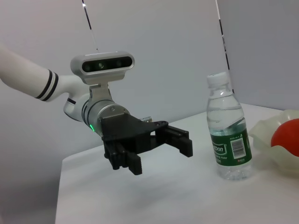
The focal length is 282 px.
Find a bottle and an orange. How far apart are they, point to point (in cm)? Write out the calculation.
Bottle: at (229, 140), depth ≈ 45.2 cm
Orange: at (286, 137), depth ≈ 46.6 cm
Offset in the image plane ≈ 9.6 cm
Depth offset = 46.6 − 45.2 = 1.4 cm
Distance = √(offset in the image plane² + depth offset²) = √(9.6² + 1.4²) = 9.7 cm
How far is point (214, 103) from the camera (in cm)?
45.5
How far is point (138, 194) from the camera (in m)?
0.51
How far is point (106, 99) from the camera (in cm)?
45.9
